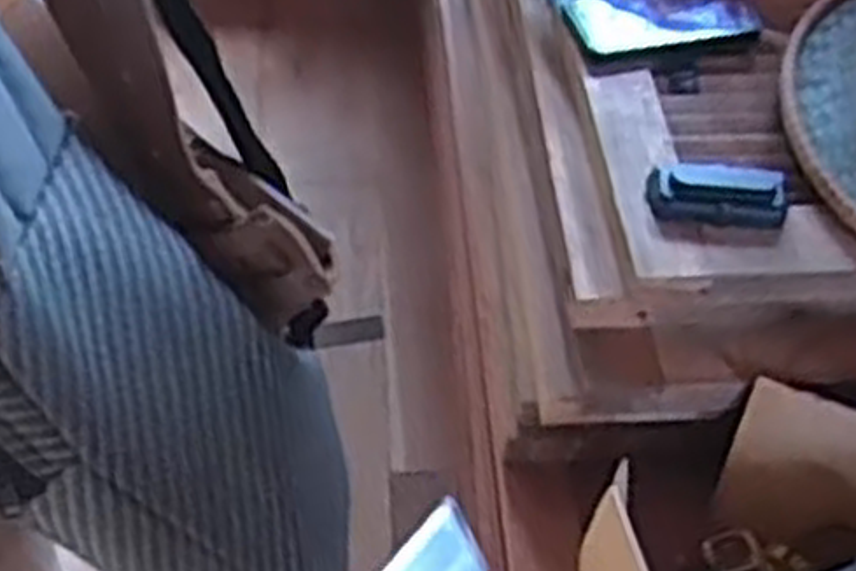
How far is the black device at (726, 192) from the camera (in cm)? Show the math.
Edge pixels: (645, 191), (788, 198)
Actual span ≈ 11.5 cm
Apparent span = √((788 - 645)² + (198 - 191)²) = 143 px
Focal length ≈ 1320 px
Depth = focal length · actual span / apparent span = 1320 · 11.5 / 143 = 106.2 cm
